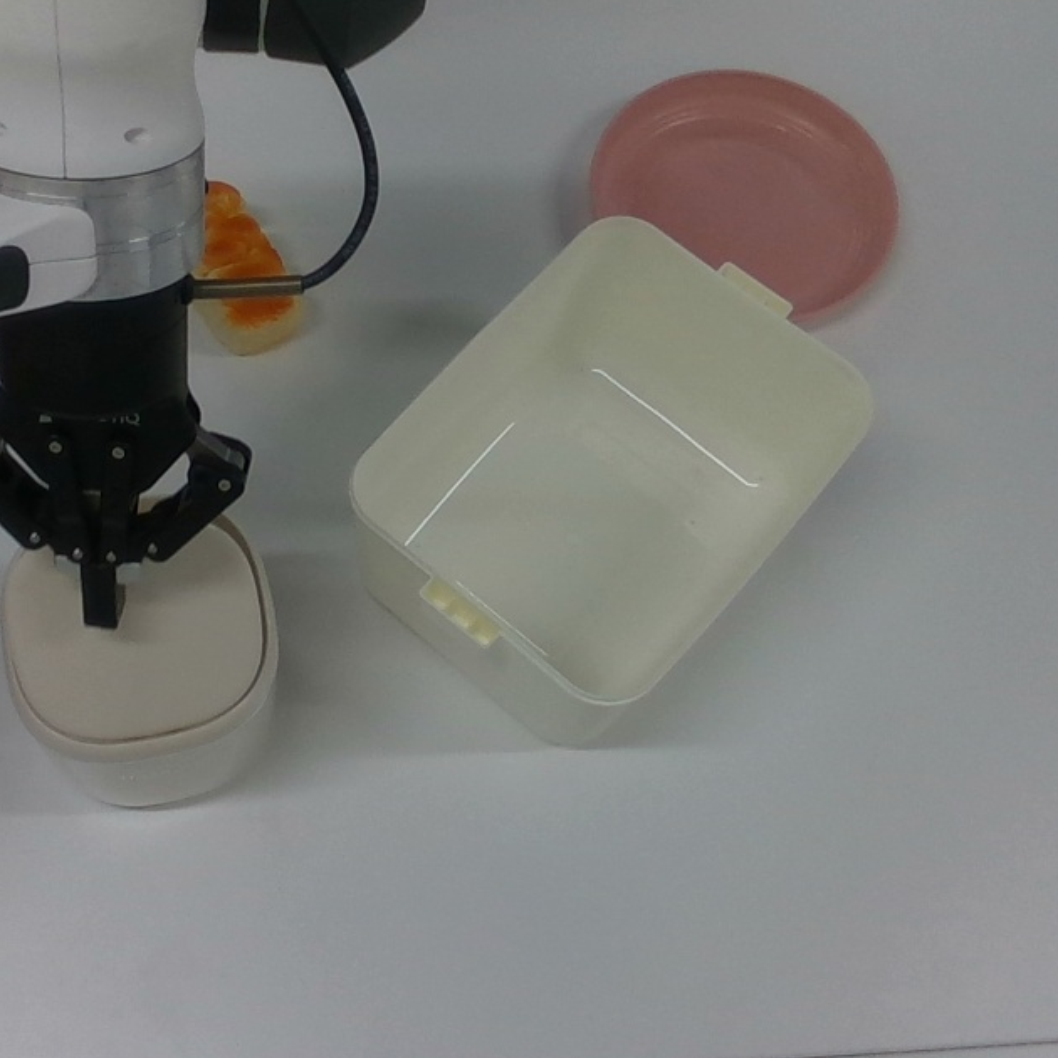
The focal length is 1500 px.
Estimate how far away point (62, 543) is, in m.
0.630
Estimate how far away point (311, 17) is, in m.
0.556
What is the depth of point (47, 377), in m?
0.554
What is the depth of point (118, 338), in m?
0.545
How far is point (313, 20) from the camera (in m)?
0.557
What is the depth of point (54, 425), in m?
0.597
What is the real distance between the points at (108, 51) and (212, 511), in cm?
20.5
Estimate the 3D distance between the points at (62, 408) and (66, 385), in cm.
1.1
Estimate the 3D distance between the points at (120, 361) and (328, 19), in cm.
14.9
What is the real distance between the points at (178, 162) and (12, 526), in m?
0.190
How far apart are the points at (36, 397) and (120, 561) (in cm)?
10.0
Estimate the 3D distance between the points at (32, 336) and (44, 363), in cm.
1.1
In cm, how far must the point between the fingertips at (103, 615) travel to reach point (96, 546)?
3.9
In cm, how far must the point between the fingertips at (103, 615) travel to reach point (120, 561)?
4.5
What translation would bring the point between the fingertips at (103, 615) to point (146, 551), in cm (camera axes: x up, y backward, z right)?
3.1, 3.9, 2.5
